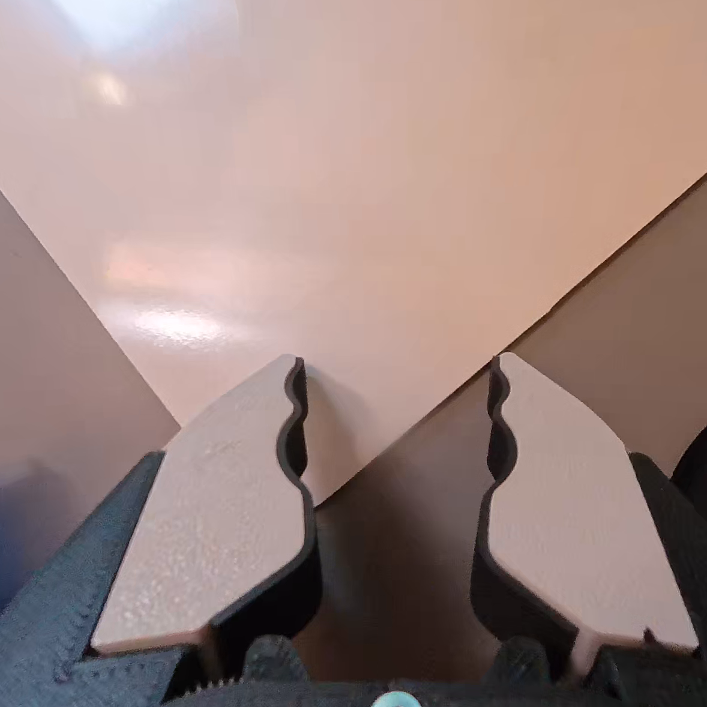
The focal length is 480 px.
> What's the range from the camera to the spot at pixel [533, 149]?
0.157 meters.
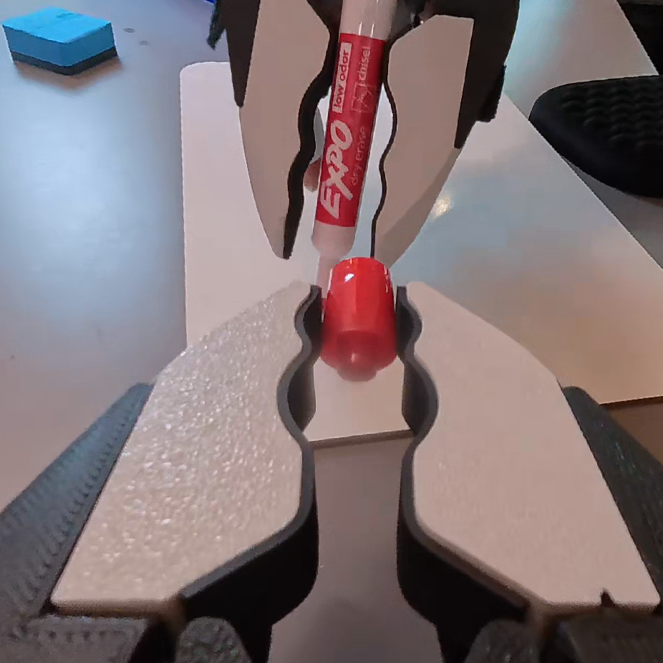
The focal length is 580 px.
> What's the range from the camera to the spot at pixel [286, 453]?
0.083 meters.
